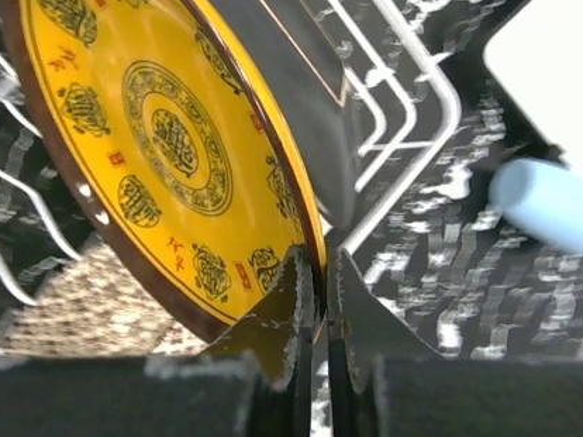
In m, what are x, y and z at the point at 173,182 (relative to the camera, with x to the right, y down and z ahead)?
(-0.041, -0.013, 0.196)

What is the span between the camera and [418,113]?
1.606 feet

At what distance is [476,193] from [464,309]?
11.0 cm

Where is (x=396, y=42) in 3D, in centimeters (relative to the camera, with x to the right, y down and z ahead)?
(9.4, -15.7, 48.0)

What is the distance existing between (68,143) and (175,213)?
0.154 ft

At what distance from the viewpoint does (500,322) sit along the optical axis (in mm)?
530

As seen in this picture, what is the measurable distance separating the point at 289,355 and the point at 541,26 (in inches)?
19.61

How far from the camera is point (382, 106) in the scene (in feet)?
1.541

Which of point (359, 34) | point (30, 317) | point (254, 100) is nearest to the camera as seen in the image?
point (254, 100)

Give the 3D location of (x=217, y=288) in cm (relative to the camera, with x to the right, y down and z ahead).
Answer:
(-2.5, 2.4, 19.6)

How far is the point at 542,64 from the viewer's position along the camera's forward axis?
1.616 feet

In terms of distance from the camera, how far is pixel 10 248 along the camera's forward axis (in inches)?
13.30

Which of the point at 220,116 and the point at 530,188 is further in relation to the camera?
the point at 530,188

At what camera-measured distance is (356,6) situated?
461 mm

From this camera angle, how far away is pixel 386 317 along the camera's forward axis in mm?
94

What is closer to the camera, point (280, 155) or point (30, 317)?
point (280, 155)

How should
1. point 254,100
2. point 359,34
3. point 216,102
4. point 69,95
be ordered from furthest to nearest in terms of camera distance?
point 359,34 > point 69,95 > point 216,102 > point 254,100

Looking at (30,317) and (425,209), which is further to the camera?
(425,209)

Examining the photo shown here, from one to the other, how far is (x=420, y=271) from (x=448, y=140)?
0.413ft

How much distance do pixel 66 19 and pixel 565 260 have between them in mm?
557

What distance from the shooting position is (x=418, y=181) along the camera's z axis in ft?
1.598

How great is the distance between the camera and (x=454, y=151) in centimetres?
50.8

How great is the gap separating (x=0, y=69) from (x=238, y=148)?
0.804 ft
